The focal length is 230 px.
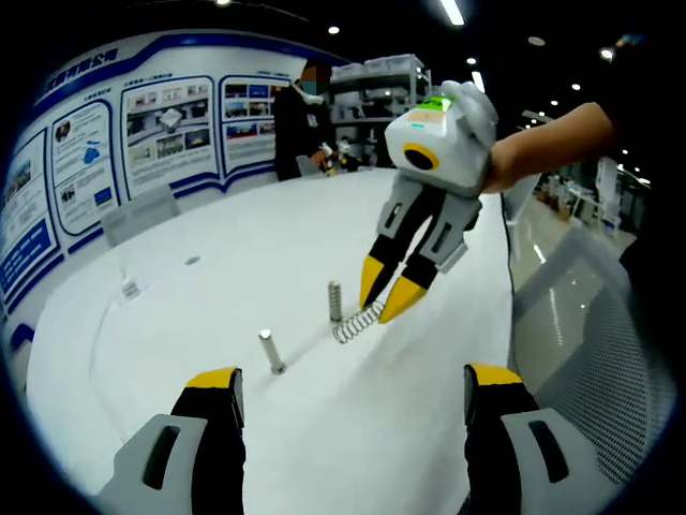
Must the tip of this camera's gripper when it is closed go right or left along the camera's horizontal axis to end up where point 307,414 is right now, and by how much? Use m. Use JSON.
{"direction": "left", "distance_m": 0.043}

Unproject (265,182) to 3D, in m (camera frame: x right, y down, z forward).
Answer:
(-0.971, -0.918, 2.378)

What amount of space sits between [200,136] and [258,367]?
225.5cm

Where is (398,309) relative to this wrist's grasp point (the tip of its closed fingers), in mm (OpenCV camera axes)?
(36, -20, 64)

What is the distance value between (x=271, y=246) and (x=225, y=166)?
200.6cm

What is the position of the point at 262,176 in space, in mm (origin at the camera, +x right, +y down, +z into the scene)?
(-991, -975, 2308)

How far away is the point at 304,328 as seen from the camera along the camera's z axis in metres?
0.276

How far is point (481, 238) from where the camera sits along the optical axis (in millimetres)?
509

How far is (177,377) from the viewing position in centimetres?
18.8

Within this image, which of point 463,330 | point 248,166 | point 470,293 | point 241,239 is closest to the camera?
point 463,330

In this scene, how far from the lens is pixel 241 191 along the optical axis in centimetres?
216.7

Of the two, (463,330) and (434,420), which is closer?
(434,420)

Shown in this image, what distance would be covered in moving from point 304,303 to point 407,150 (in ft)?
0.817

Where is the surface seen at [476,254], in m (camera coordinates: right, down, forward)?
(0.275, -0.017, 0.437)

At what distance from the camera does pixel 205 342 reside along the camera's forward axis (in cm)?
24.3

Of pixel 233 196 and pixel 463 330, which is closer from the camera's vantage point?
pixel 463 330

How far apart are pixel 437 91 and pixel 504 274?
10.731 ft

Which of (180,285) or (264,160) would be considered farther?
(264,160)

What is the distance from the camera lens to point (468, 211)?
0.157 metres

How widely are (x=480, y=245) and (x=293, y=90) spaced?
1.525 m

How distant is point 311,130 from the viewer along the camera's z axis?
54.24 inches

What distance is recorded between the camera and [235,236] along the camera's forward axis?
541mm

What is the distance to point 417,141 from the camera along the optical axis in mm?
127

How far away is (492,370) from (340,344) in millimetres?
193

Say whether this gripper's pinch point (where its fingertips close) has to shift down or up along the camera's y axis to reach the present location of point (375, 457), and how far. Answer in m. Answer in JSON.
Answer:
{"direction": "down", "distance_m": 0.105}

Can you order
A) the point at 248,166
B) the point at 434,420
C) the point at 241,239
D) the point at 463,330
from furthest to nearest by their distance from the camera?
the point at 248,166, the point at 241,239, the point at 463,330, the point at 434,420

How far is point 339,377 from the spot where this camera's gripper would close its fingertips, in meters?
0.117
